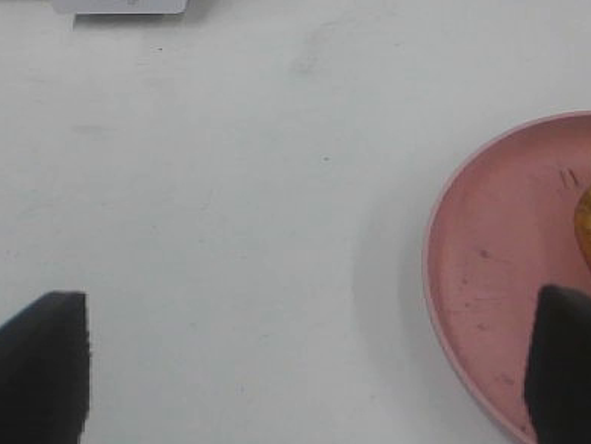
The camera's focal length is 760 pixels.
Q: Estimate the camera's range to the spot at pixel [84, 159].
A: Approximately 46.6 centimetres.
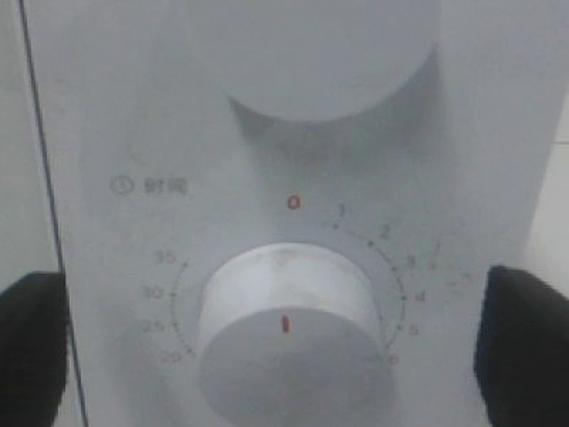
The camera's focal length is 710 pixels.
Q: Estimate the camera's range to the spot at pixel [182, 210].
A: Approximately 13.7 centimetres.
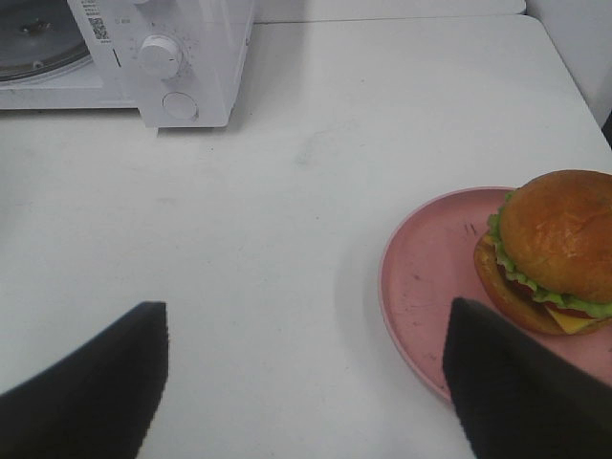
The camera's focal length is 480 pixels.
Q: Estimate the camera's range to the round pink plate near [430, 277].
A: Approximately 39.9 centimetres.
